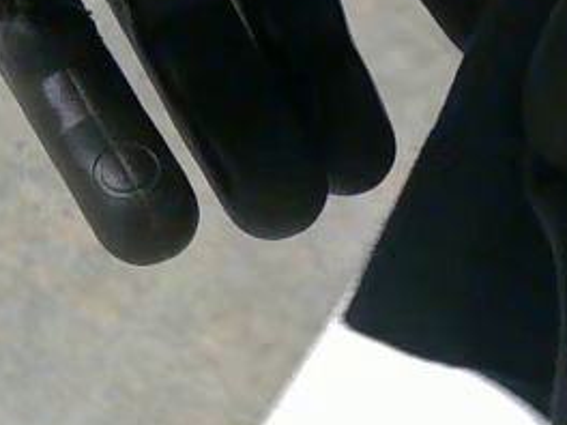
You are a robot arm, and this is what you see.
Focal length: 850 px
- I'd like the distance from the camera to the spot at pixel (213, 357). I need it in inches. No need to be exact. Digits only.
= 25
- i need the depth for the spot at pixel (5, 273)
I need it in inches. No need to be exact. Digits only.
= 23
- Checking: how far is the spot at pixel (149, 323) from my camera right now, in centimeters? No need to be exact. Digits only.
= 61
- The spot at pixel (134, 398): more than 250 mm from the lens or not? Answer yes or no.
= Yes
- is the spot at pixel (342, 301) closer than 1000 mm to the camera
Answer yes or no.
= Yes
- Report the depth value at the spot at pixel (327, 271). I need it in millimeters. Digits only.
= 634
